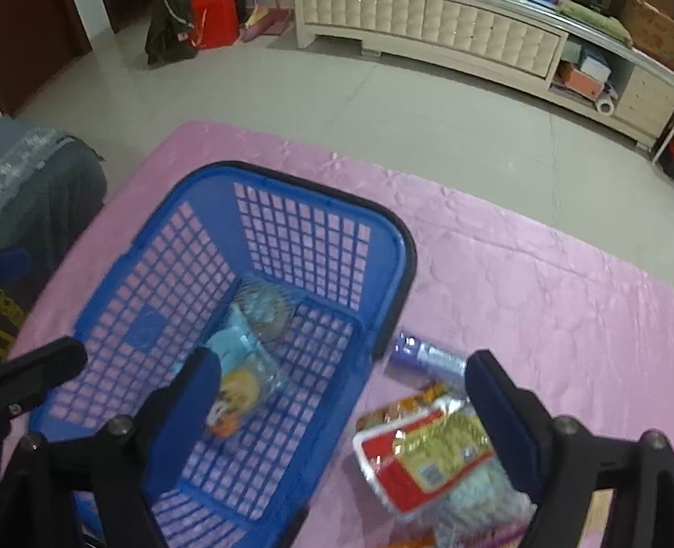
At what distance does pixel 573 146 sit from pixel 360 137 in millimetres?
759

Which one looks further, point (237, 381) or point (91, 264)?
point (91, 264)

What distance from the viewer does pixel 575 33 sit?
30.65 inches

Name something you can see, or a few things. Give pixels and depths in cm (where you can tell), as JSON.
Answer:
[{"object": "blue mesh basket", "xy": [401, 269]}, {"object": "cartoon", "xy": [237, 390], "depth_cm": 24.0}, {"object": "teal striped packet", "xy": [260, 309], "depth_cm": 28.6}, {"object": "purple packet", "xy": [427, 358], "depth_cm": 25.7}]

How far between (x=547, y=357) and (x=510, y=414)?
0.232m

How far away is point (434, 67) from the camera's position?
119.1cm

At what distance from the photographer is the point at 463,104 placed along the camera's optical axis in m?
1.070

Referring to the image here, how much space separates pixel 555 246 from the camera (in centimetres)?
31.4

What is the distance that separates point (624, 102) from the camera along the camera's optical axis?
34.34 inches

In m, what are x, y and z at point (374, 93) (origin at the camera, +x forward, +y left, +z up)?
(1.107, -0.130, 0.624)

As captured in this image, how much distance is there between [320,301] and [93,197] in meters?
0.582

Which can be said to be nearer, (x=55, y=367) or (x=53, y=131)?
(x=55, y=367)

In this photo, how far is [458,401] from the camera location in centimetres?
23.1

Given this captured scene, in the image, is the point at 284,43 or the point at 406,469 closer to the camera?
the point at 406,469

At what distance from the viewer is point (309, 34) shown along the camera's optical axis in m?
1.257

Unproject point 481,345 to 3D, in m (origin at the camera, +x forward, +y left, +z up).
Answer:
(0.271, -0.119, -0.060)

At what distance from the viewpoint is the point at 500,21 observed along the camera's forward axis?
0.888m

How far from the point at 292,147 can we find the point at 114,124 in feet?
4.078
